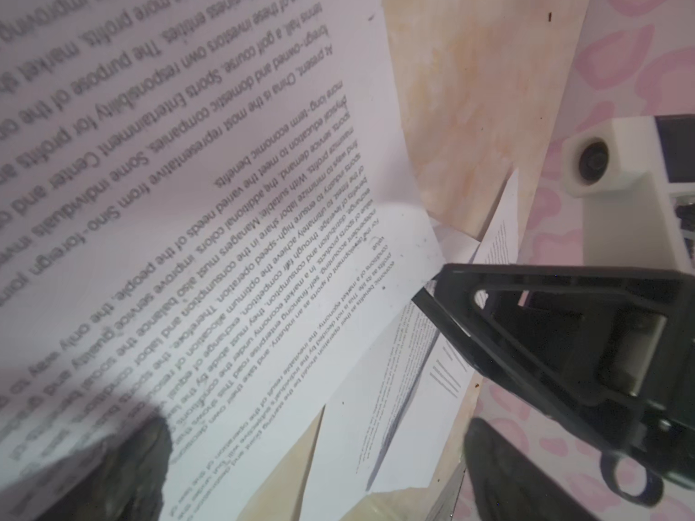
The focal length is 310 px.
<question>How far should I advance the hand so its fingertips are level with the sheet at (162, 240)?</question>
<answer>~0.6 in.</answer>
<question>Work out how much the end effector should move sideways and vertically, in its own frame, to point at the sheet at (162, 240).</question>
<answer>1.5 in to the left / 2.2 in up.</answer>
